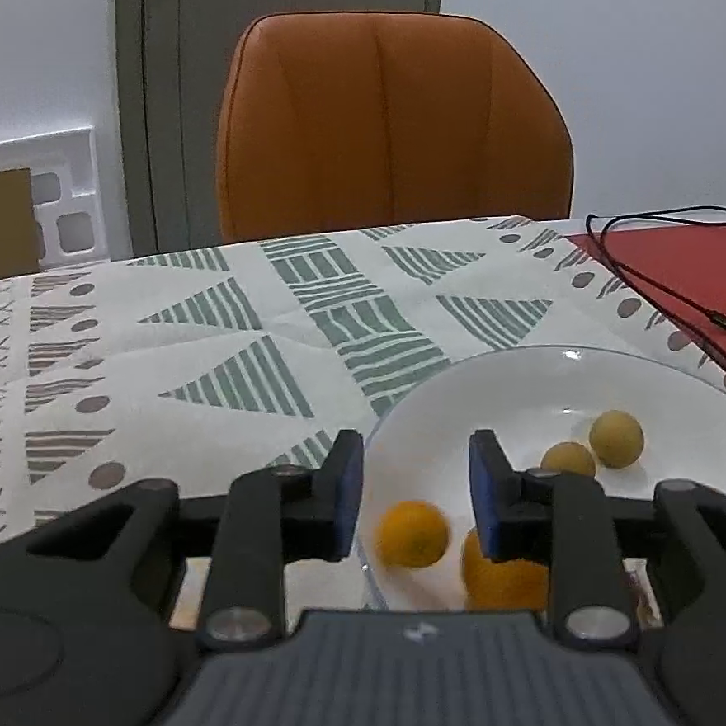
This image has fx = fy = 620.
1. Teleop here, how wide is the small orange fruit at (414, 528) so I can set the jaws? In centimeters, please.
My estimate is 2.6 cm.
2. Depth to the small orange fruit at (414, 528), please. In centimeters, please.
Somewhere near 19.9 cm.
